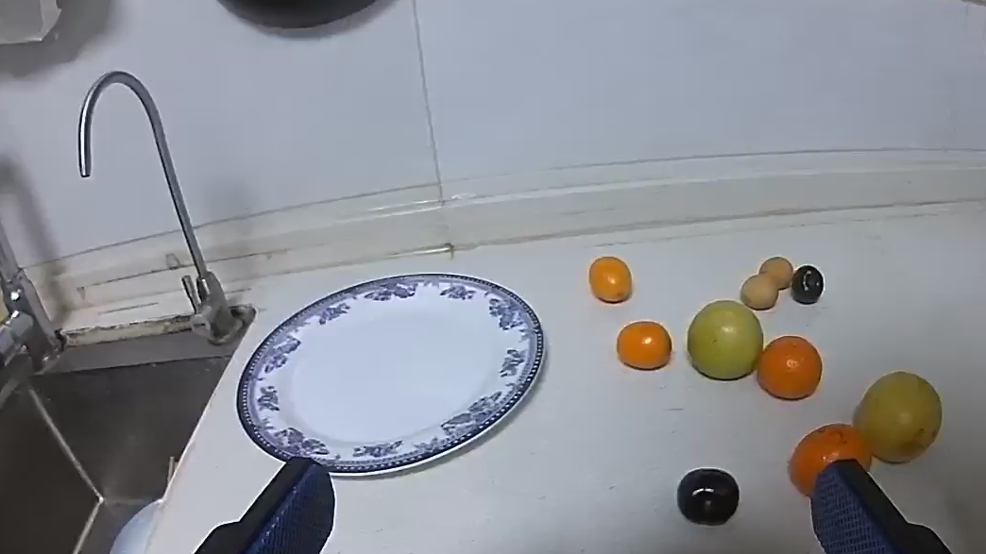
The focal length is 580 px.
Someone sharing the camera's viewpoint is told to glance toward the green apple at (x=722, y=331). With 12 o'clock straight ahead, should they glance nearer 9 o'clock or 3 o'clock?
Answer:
3 o'clock
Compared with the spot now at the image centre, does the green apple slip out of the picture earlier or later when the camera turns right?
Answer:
later
